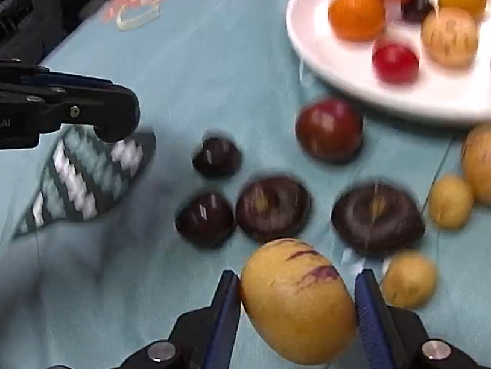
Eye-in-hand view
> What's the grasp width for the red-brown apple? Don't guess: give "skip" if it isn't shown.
1.6 inches
